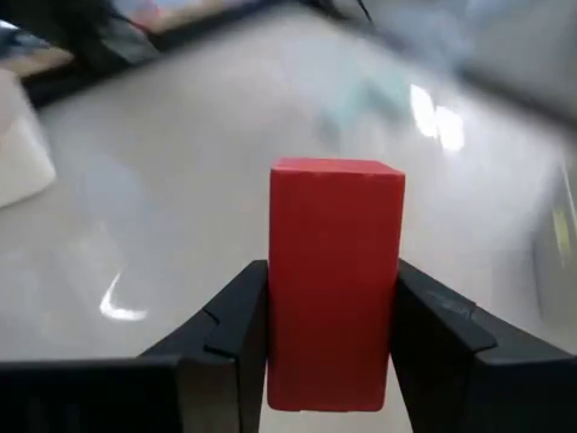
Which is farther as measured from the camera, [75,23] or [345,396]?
[75,23]

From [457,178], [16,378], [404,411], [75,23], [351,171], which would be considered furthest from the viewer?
[75,23]

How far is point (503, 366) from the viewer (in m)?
0.056

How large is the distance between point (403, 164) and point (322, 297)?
13.62 inches

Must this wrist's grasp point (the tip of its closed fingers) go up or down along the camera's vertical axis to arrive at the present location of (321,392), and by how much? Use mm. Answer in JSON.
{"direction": "down", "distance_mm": 24}

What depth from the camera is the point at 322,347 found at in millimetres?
91

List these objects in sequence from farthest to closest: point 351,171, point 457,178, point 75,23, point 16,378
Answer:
point 75,23
point 457,178
point 351,171
point 16,378

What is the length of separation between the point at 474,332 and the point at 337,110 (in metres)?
0.428

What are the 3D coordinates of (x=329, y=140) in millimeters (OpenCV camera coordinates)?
(47, -86, 439)

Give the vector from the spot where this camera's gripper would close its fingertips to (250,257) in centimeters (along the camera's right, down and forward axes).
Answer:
(-4.7, 2.0, 24.7)

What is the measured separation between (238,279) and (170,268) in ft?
0.936

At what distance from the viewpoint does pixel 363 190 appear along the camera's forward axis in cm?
8.5

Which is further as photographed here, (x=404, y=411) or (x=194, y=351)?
(x=404, y=411)

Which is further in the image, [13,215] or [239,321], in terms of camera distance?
[13,215]

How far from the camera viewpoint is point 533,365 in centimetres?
5.0

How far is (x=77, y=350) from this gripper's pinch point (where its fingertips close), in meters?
0.293

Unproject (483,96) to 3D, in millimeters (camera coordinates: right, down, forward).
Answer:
(235, -144, 462)

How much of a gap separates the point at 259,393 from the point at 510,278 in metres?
0.307

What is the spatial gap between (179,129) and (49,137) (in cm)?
16.9

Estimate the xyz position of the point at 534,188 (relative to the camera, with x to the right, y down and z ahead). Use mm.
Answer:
(240, -28, 375)

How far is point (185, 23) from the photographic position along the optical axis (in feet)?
2.001

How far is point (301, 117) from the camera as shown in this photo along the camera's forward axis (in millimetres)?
467

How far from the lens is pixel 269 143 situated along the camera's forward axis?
1.458 ft

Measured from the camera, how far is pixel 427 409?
79mm

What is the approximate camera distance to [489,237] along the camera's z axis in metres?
0.345

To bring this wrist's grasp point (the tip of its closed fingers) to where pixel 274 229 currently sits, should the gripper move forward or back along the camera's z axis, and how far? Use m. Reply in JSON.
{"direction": "back", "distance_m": 0.022}

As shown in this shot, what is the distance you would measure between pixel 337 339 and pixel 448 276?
26.8 cm
